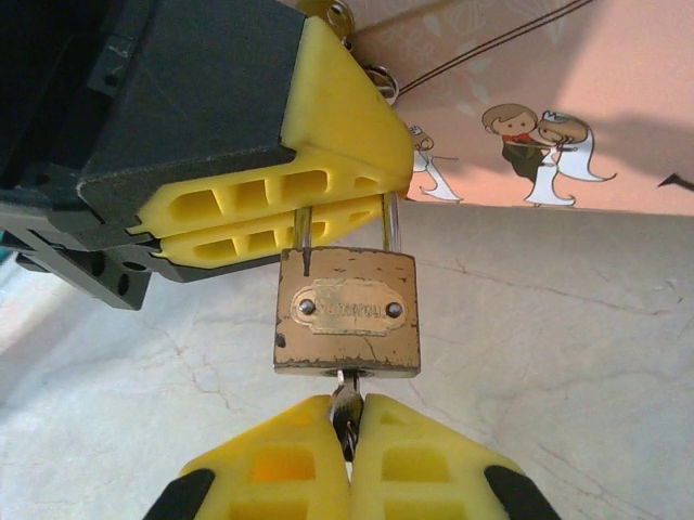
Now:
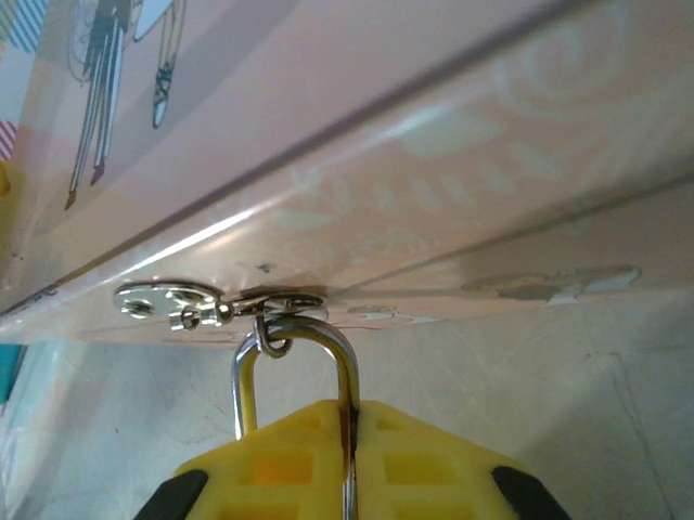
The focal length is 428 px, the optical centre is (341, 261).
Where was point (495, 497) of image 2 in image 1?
on the gripper
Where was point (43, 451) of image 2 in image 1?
[41, 312]
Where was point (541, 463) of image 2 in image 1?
[684, 230]
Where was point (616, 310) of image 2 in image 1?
out of view
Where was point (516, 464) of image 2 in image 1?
on the gripper
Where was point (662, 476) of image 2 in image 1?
out of view
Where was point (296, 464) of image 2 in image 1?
moved
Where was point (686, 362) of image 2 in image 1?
out of view
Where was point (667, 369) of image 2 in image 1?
out of view
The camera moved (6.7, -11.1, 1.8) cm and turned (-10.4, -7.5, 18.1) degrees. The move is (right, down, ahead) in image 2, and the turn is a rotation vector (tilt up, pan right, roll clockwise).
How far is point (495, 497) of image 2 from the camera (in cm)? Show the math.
Same point in image 1: it moves with the camera, so can't triangulate
Estimated depth ≈ 5.6 cm
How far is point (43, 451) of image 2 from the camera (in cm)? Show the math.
Same point in image 1: (41, 312)
Lens distortion: small
Without the rotation = (41, 312) rotated by (10.4, 7.5, -18.1) degrees = (138, 308)
Disparity in y = 308 − 451 = -143 px
Pixels from centre = 308 − 261 = 47 px
Depth = (focal length × move down − pixels from centre × move ahead) / disparity = (428 × (-11.1) − 47 × 1.8) / (-143) = (-4750.8 − 84.6) / (-143) = -4835.4 / (-143) = 33.8 cm
